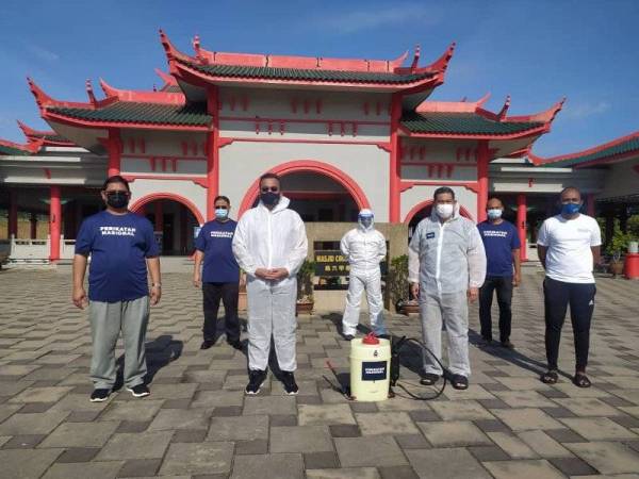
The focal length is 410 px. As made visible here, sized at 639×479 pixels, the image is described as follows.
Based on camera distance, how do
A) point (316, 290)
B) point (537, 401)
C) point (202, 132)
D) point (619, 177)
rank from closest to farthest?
point (537, 401) < point (316, 290) < point (202, 132) < point (619, 177)

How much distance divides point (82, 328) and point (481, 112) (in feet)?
48.2

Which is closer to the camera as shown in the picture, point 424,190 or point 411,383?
point 411,383

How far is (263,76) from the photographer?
11.6 metres

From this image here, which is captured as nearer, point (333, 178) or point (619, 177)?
point (333, 178)

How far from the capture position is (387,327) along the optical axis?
6281mm

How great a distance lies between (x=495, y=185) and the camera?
1672cm

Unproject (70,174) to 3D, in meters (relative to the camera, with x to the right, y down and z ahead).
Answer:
(-9.19, -2.42, 15.25)

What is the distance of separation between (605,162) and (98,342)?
18.4m

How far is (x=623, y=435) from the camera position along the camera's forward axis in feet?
8.94

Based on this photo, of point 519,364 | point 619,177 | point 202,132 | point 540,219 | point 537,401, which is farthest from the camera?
point 540,219

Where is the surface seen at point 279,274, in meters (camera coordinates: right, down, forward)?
(-0.32, 0.28, 3.31)

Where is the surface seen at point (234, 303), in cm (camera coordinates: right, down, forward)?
(-99, 75, 482)

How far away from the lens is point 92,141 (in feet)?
46.8

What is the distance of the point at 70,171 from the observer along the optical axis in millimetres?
15227

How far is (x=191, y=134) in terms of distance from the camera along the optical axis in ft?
42.3

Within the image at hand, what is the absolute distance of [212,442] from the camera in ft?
8.42

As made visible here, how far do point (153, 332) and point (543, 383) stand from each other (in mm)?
4743

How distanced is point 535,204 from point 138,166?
16901mm

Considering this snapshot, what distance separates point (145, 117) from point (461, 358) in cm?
1182

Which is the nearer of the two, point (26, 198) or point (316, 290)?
point (316, 290)

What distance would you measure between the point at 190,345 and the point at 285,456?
294cm

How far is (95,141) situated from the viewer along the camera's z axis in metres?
14.2
